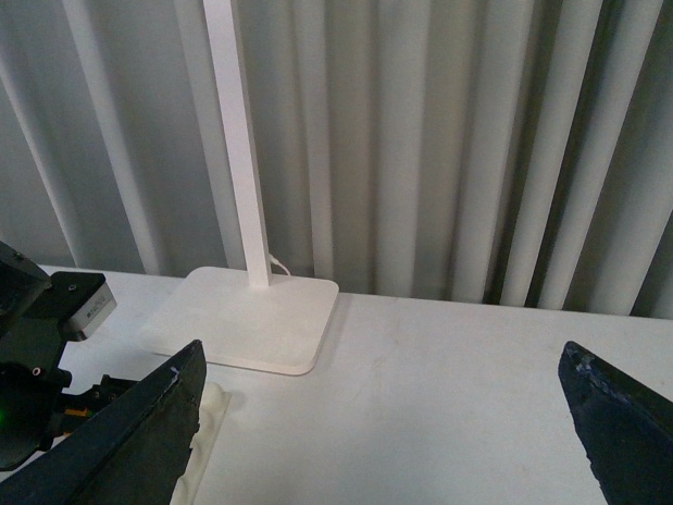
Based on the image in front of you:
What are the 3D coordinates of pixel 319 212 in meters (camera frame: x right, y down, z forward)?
(-0.022, -0.051, 0.562)

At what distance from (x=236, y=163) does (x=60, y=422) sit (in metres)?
0.304

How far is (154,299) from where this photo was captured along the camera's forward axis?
567 mm

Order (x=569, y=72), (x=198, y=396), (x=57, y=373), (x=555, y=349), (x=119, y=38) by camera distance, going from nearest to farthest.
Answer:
(x=198, y=396) < (x=57, y=373) < (x=569, y=72) < (x=555, y=349) < (x=119, y=38)

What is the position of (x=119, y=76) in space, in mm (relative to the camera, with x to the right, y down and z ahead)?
(-275, -223, 546)

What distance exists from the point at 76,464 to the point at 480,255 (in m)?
0.550

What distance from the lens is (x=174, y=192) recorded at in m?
0.628

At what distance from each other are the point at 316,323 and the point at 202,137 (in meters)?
0.275

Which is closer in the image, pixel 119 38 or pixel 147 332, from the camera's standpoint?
pixel 147 332

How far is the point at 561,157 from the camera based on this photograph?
18.54 inches

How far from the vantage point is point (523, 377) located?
1.457 feet

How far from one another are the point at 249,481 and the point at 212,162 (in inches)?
14.97

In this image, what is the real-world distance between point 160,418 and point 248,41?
0.513 meters

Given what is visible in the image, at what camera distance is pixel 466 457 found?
1.201 feet

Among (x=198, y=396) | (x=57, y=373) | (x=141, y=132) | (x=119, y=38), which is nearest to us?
(x=198, y=396)

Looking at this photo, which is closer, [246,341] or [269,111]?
[246,341]

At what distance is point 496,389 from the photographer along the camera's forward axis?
43.1 centimetres

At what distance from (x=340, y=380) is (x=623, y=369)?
11.80 inches

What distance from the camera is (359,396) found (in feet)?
1.392

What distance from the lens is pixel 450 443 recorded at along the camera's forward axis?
1.240 ft

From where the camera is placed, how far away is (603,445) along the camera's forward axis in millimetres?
84

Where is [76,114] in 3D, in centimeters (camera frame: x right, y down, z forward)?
(-35.2, -18.6, 58.3)
